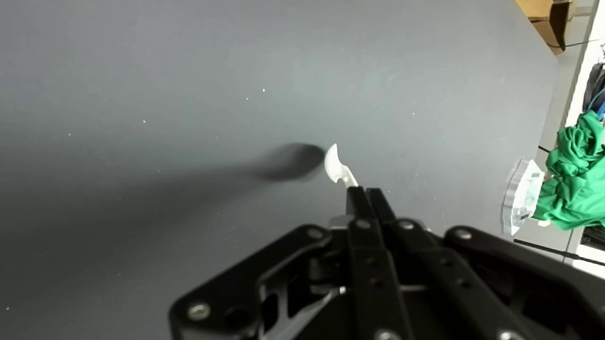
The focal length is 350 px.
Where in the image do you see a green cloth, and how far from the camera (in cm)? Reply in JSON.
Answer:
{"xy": [576, 174], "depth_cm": 147.3}

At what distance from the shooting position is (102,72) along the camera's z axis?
0.578 ft

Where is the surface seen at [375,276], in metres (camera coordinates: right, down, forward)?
(0.019, 0.028, 0.092)

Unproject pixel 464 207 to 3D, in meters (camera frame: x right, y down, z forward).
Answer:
(0.288, 0.065, 0.624)

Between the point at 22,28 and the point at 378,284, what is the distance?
180mm

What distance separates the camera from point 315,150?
30.2cm

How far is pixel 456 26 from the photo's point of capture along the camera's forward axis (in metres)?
0.446

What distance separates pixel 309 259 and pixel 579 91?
104.43 inches

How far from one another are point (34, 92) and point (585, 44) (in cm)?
285.0

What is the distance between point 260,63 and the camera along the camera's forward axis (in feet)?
0.798

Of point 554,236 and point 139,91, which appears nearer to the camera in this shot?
point 139,91

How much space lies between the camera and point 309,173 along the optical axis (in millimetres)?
303

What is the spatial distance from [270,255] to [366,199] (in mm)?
60

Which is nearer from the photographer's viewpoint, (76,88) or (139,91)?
(76,88)

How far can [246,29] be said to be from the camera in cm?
23.0

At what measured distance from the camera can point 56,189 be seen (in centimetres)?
17.3

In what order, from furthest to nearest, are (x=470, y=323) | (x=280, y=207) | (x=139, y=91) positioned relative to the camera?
(x=280, y=207) → (x=139, y=91) → (x=470, y=323)

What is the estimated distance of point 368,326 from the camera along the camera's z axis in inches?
2.84
